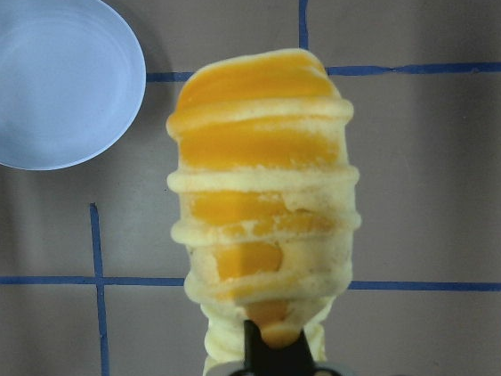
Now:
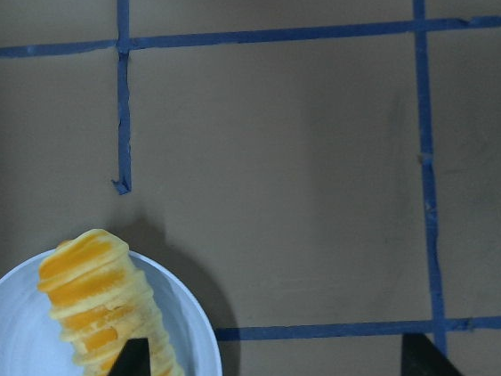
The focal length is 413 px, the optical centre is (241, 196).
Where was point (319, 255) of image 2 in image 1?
[219, 19]
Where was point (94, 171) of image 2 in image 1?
out of view
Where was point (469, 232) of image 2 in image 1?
[331, 1]
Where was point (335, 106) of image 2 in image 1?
out of view
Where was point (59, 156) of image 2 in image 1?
out of view
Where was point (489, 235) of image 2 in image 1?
[346, 4]
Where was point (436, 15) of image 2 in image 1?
out of view
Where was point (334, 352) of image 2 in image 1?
hidden
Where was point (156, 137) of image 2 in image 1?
out of view
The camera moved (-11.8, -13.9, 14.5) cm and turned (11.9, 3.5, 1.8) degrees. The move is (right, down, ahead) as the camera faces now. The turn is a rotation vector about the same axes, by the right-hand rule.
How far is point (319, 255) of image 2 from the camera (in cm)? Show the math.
Match in image 1: (219, 19)
Lens distortion: small
With the camera's turn undone = (219, 19) rotated by (-11.9, -3.5, -1.8) degrees = (192, 114)
Disparity in y = 114 − 255 = -141 px
Pixels from centre = 114 − 196 = -82 px
Depth = (focal length × move down − pixels from centre × move ahead) / disparity = (413 × (-13.9) − (-82) × 14.5) / (-141) = (-5740.7 − (-1189)) / (-141) = -4551.7 / (-141) = 32.3 cm
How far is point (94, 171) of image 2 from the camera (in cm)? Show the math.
Match in image 1: out of view, so can't triangulate
Estimated depth ≈ 33.3 cm
